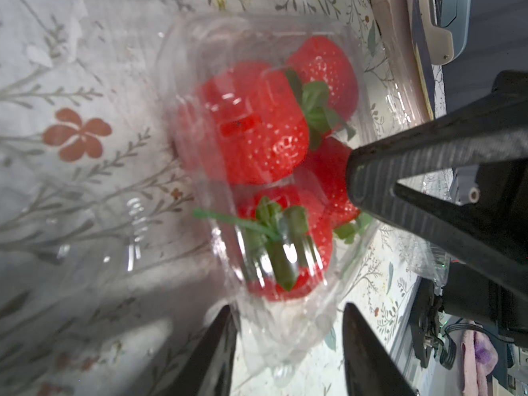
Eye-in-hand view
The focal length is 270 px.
* **the strawberry seen at 249,118 lateral displacement:** 0.011 m to the left.
* **depth of the strawberry seen at 249,118:** 0.076 m.
